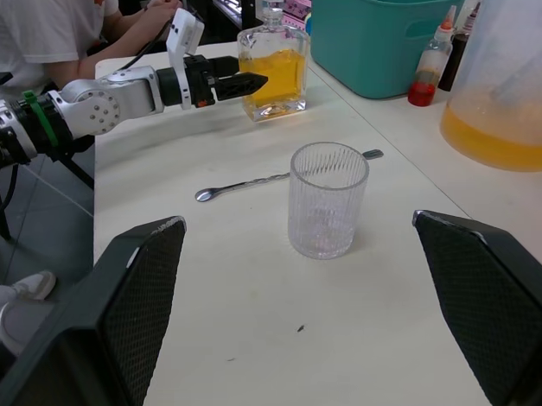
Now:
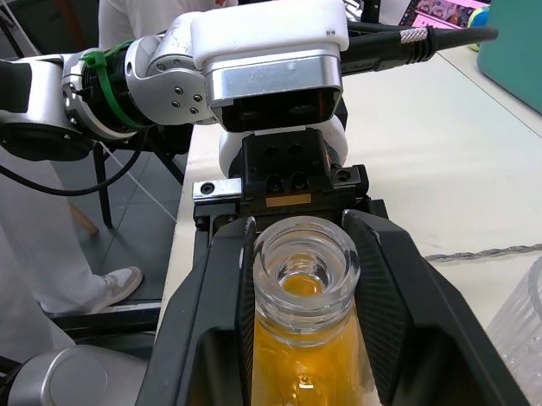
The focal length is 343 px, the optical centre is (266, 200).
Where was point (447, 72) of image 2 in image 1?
hidden
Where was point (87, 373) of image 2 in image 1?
[32, 315]
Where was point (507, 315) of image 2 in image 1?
[290, 186]
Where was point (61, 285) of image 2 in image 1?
out of view
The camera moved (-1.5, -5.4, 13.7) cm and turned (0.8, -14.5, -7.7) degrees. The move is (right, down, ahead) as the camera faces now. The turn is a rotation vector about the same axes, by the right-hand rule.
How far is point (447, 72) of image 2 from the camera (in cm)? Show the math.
In image 1: hidden, so can't triangulate
Estimated depth ≈ 50.8 cm
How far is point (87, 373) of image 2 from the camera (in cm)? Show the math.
In image 1: (32, 315)
Lens distortion: small
Without the rotation = (32, 315) rotated by (-0.8, 14.5, 7.7) degrees = (130, 282)
Shift in y = 282 - 373 = -91 px
Pixels from centre = 282 - 200 = 82 px
Depth = (focal length · move down - pixels from centre · move ahead) / shift = (343 · (-5.4) - 82 · 13.7) / (-91) = (-1852.2 - 1123.4) / (-91) = -2975.6 / (-91) = 32.7 cm
